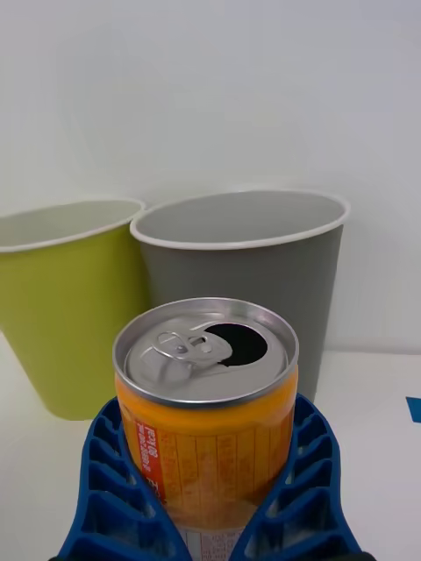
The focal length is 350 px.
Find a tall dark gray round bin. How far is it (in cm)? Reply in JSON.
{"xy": [287, 254], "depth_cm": 25.2}
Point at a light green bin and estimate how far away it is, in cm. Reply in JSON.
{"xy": [65, 291], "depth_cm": 33.0}
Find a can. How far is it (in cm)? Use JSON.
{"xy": [208, 408], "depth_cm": 8.9}
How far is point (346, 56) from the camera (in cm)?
34.8
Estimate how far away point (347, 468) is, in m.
0.324
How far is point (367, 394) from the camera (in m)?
0.408
